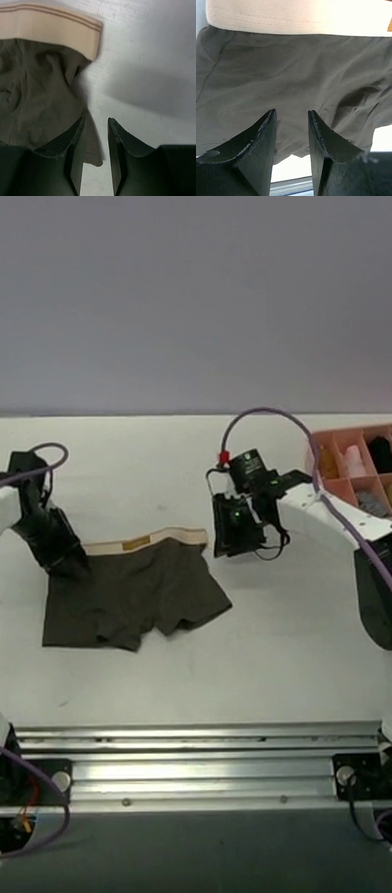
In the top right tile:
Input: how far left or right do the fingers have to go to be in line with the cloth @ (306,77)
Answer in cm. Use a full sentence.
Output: Relative to the jaws, the side-to-side position of the cloth @ (306,77) is 1.1 centimetres to the right.
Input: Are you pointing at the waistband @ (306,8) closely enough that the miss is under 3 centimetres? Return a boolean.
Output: false
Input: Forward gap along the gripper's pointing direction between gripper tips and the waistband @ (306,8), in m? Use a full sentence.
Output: The forward distance from the fingertips along the gripper's pointing direction to the waistband @ (306,8) is 0.048 metres.
